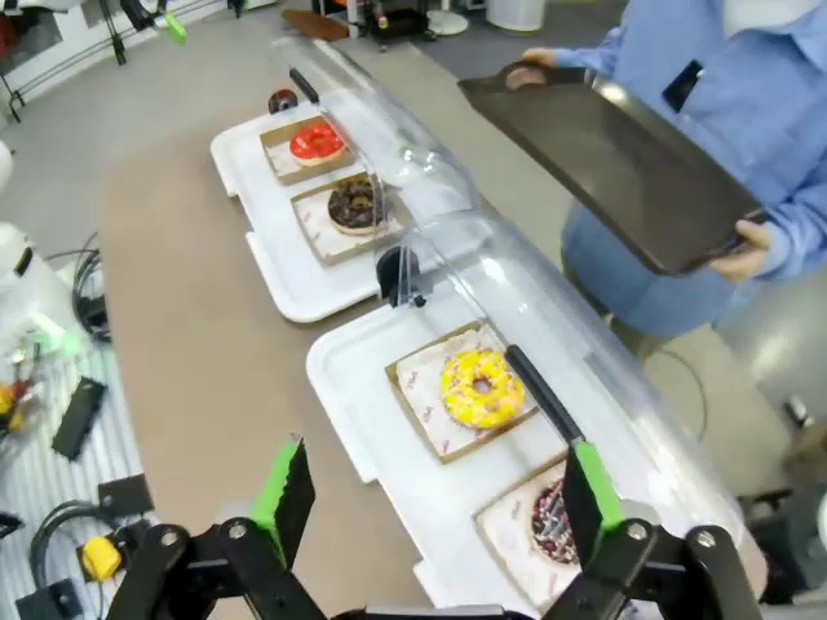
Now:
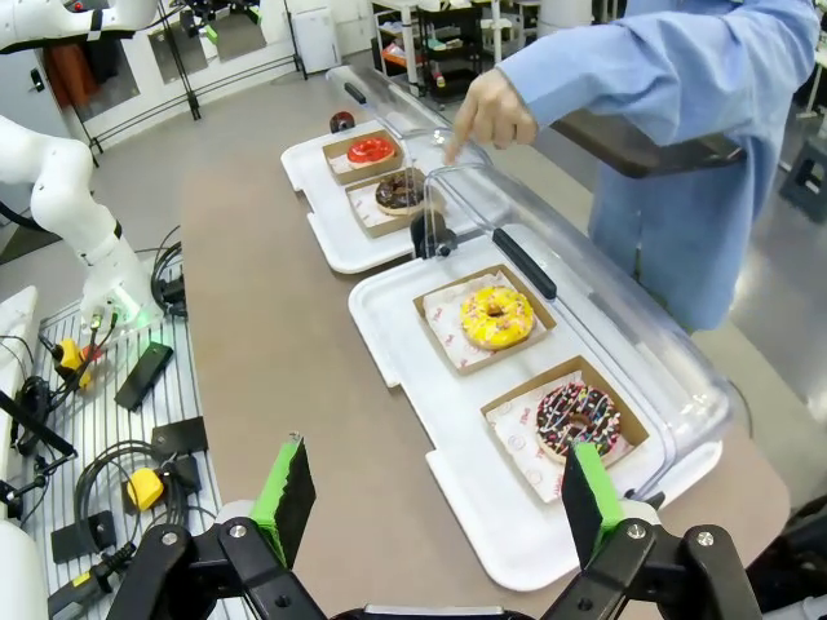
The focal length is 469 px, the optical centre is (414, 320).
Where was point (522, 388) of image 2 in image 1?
[515, 485]
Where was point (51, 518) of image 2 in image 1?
[11, 585]
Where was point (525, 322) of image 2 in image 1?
[516, 400]
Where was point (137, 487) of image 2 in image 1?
[94, 559]
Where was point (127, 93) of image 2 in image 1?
[49, 40]
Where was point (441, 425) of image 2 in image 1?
[426, 529]
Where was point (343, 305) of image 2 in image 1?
[299, 367]
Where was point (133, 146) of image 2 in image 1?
[57, 97]
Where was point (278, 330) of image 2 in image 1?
[225, 396]
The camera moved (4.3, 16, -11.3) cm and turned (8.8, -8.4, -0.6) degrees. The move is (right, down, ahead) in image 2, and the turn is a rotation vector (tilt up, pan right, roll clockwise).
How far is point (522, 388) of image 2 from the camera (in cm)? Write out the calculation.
In image 1: (515, 485)
Lens distortion: too large to triangulate
Estimated depth ≈ 51.8 cm
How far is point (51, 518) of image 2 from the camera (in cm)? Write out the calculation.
In image 1: (11, 585)
Lens distortion: too large to triangulate
Estimated depth ≈ 61.1 cm
